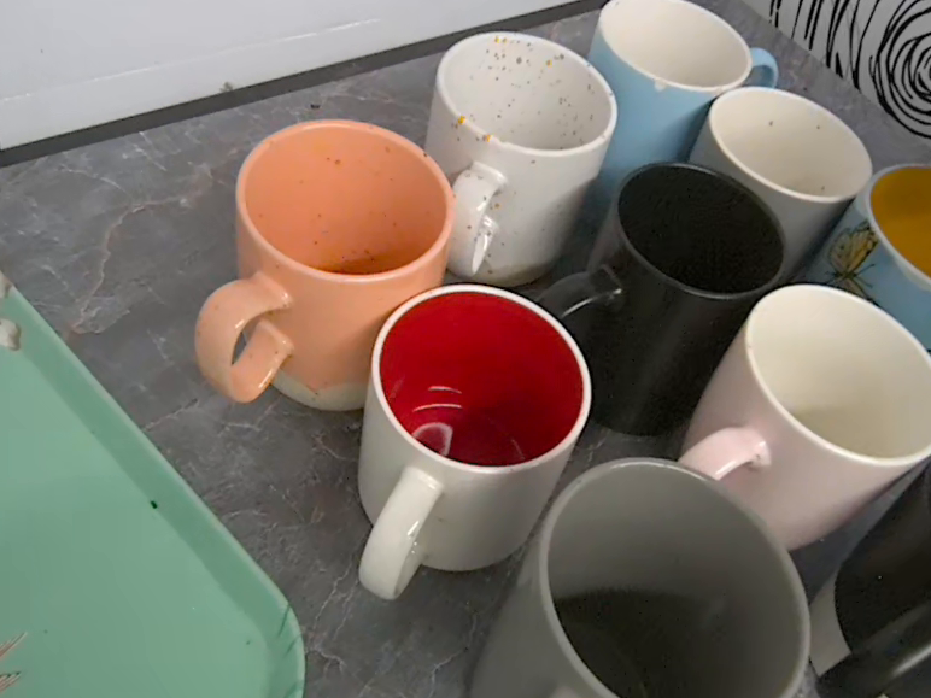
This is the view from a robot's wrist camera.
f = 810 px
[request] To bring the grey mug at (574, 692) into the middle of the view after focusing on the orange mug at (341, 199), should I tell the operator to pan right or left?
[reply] right
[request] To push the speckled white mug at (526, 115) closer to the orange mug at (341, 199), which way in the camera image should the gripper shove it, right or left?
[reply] left
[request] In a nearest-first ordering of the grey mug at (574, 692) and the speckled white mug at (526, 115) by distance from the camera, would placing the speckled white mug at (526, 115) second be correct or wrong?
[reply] correct
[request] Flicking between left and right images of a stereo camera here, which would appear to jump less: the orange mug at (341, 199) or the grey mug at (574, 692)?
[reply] the orange mug
